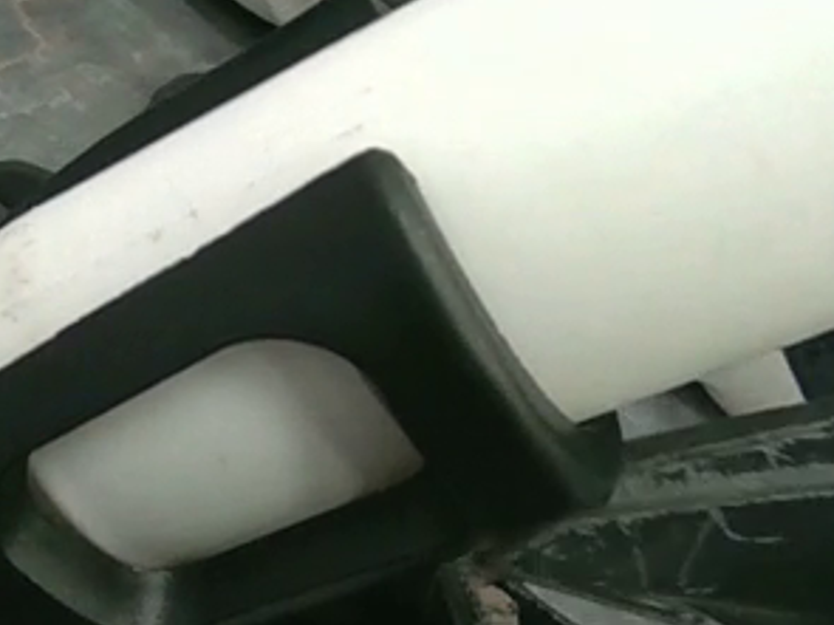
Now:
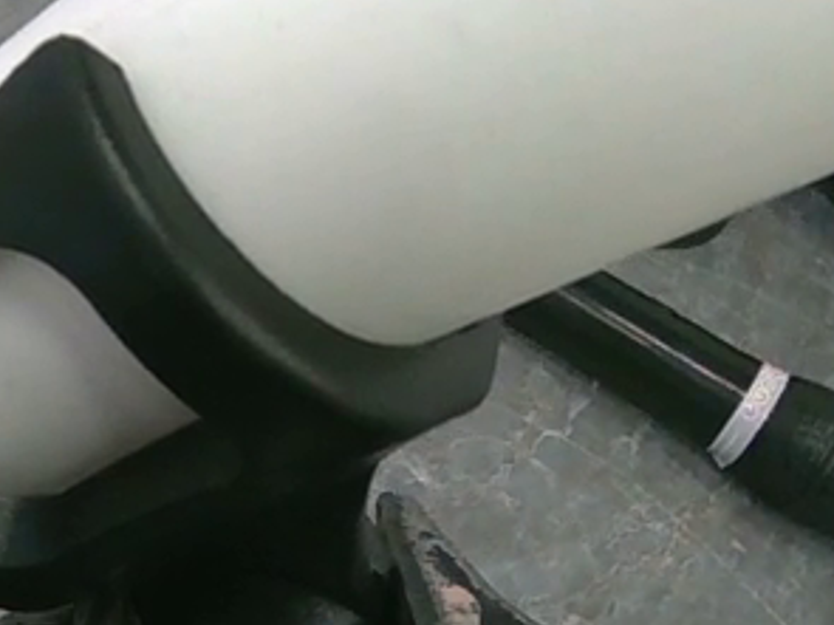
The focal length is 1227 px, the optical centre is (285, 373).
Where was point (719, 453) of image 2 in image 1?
hidden
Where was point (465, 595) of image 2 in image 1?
on the gripper
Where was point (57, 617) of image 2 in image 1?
on the gripper
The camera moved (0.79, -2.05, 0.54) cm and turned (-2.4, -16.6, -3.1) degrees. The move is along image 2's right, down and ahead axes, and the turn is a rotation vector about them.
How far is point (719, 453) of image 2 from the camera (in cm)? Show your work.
Same point in image 1: hidden, so can't triangulate
Depth: about 42.0 cm
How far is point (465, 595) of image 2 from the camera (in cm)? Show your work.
Same point in image 1: it moves with the camera, so can't triangulate
Depth: about 11.0 cm
